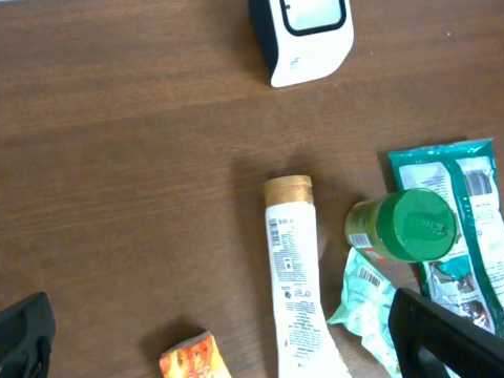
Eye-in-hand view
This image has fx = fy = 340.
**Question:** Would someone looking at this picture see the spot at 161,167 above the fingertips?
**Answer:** yes

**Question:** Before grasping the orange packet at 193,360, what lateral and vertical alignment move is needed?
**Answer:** left 26 mm and down 195 mm

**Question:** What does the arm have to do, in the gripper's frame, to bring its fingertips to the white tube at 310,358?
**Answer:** right 79 mm, down 201 mm and forward 138 mm

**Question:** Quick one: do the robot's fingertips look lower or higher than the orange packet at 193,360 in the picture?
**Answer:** higher

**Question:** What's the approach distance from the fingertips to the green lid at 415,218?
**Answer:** 190 mm

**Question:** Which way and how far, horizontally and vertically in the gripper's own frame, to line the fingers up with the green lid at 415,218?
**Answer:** right 172 mm and down 85 mm

